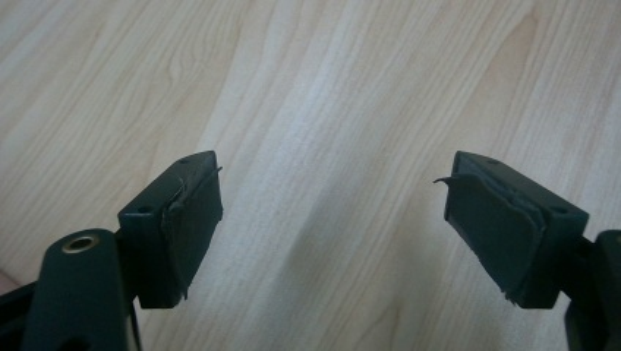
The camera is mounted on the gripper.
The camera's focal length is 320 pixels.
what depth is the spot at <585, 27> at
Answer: ~14 centimetres
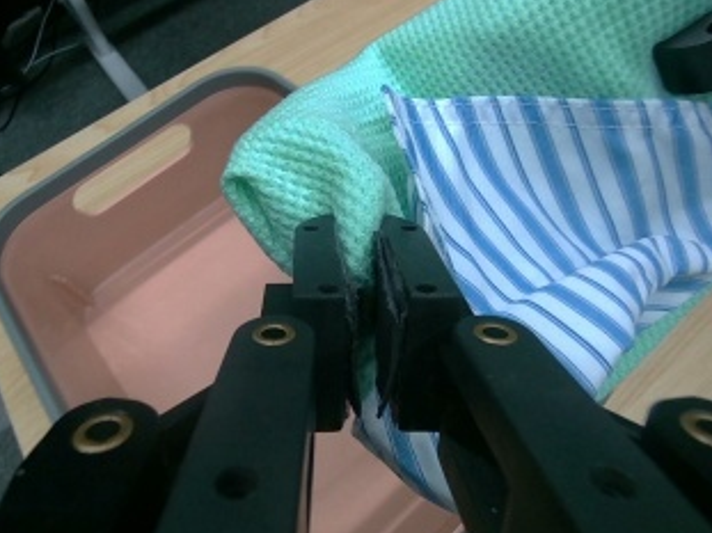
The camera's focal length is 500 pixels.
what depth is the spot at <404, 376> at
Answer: ~8 centimetres
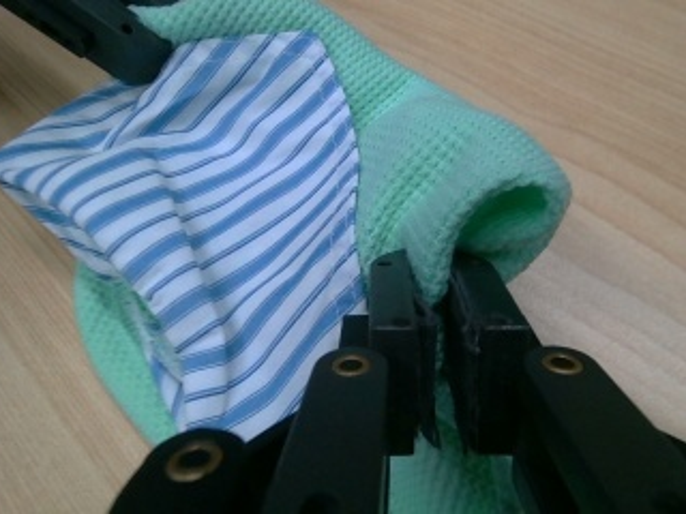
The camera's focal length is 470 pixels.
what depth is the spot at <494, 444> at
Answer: ~8 centimetres
